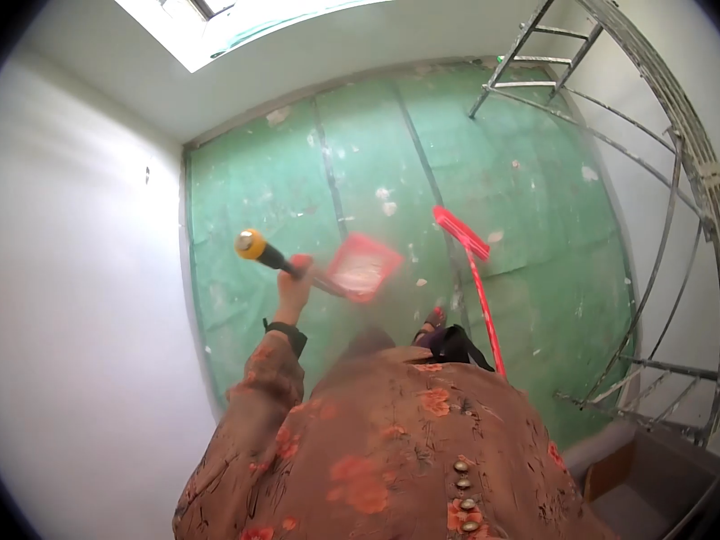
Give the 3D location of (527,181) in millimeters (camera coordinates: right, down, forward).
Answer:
(919, -495, 1270)

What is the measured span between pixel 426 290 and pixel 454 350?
0.993 m

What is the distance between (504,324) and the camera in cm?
124.8

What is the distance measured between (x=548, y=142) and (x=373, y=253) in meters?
1.266

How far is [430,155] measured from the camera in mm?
1382

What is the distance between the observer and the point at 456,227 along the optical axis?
1062 mm

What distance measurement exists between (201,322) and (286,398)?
1.416m

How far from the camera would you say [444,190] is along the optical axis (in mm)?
1353

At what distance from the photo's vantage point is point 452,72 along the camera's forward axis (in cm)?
138.5

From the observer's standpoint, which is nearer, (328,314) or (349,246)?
(349,246)

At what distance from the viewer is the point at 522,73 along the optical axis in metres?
1.271

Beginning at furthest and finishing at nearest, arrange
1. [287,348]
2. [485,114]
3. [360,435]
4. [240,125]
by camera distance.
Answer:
1. [240,125]
2. [485,114]
3. [287,348]
4. [360,435]

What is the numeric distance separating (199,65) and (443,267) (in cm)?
170.4

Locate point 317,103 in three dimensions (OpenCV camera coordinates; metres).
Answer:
(-0.279, -1.047, 1.511)

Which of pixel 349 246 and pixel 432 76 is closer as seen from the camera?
pixel 349 246

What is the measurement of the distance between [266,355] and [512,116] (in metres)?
1.741

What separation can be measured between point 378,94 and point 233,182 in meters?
1.049

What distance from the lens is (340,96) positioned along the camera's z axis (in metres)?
1.484

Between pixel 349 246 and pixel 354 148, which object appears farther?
pixel 354 148

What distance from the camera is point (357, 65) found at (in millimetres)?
1470

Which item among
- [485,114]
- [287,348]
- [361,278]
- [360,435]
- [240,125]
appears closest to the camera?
[360,435]

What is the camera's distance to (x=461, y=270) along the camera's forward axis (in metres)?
1.278

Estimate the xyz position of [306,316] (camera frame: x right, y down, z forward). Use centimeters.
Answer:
(-27.3, 23.4, 138.7)
